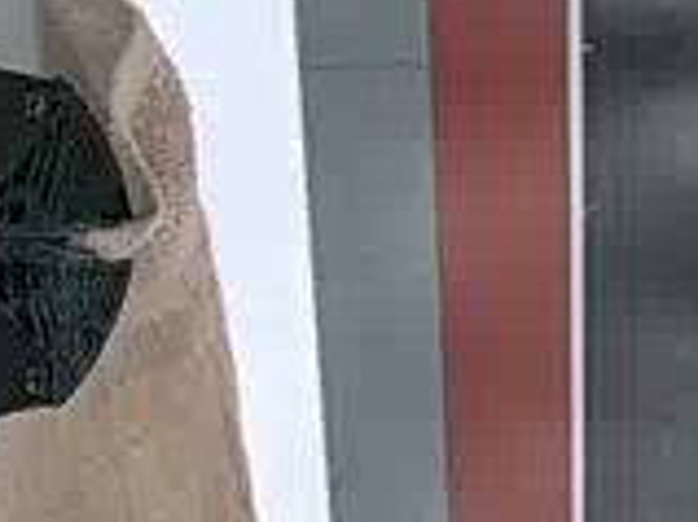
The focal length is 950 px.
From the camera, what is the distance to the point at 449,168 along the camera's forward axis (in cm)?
225.3

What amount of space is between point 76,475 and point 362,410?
5.463 feet

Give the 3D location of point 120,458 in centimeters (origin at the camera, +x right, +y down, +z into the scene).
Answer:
(-8.8, 7.7, 38.3)

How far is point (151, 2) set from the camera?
0.391 metres

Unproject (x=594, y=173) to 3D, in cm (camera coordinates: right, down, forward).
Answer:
(81.4, -29.0, 307.3)

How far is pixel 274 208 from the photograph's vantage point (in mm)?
462

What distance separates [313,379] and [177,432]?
110 millimetres

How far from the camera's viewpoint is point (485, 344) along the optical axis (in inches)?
97.38

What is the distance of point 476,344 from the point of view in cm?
244.1

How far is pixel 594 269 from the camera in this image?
3.139 m

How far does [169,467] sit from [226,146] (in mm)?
140

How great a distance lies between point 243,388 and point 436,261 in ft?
5.901

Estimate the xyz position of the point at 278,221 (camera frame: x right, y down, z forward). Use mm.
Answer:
(-33, -19, 465)

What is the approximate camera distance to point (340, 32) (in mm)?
1838

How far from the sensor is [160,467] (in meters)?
0.395

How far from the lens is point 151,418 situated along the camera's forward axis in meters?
0.392

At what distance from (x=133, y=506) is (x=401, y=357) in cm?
176.4

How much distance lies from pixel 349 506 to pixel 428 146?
80.6cm
